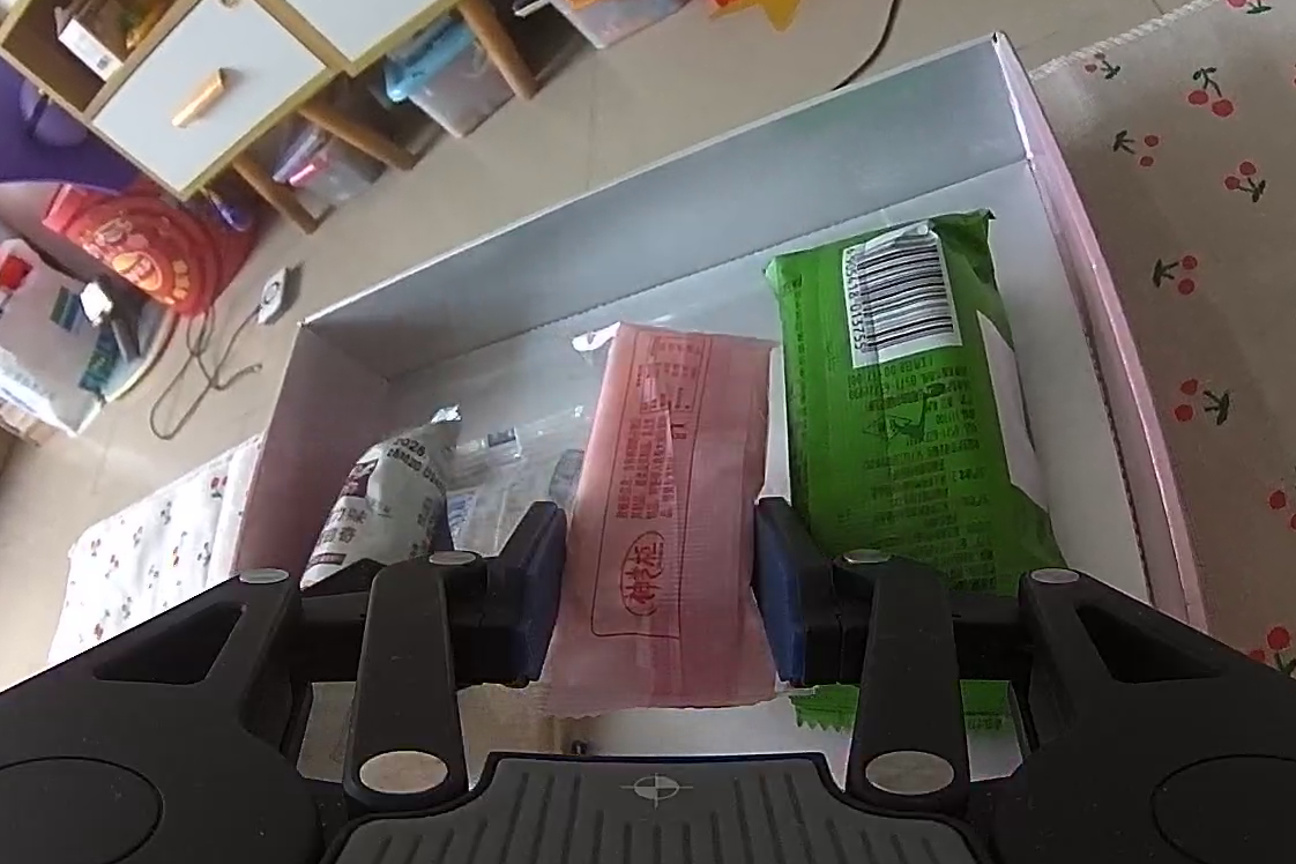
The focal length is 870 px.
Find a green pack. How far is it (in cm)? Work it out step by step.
Location: (902, 384)
Endpoints: (789, 443), (1020, 395)
Apparent span = √((1020 - 789)² + (443 - 395)²) = 236 px
Physical span ≈ 4.4 cm
Depth = focal length · physical span / apparent span = 870 · 4.4 / 236 = 16.2 cm
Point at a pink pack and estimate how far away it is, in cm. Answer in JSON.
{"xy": [658, 618], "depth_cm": 12.2}
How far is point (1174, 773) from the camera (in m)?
0.05
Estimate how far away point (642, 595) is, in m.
0.12
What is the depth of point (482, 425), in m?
0.28
